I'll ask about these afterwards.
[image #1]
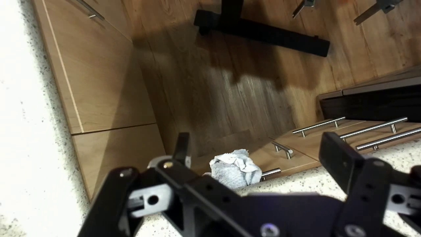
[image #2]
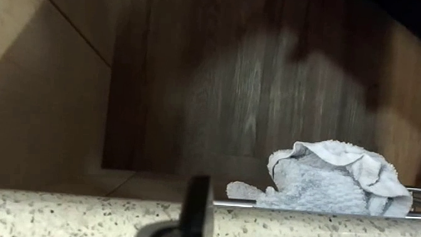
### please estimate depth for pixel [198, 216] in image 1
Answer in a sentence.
From the lens, pixel [198, 216] in image 1 is about 99 mm away.

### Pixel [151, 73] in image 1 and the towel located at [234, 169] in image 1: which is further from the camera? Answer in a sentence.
Of pixel [151, 73] in image 1 and the towel located at [234, 169] in image 1, the one farther from the camera is pixel [151, 73] in image 1.

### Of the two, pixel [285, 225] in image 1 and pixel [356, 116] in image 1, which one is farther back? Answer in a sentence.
Between pixel [285, 225] in image 1 and pixel [356, 116] in image 1, the one lying at greater depth is pixel [356, 116] in image 1.

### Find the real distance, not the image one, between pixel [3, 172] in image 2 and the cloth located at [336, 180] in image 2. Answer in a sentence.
Going straight from pixel [3, 172] in image 2 to the cloth located at [336, 180] in image 2 covers 295 mm.

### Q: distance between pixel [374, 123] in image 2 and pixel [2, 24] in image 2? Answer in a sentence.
The estimated distance from pixel [2, 24] in image 2 to pixel [374, 123] in image 2 is 979 mm.

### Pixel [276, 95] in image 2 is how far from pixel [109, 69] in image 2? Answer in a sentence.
Between pixel [109, 69] in image 2 and pixel [276, 95] in image 2, the distance is 411 mm.

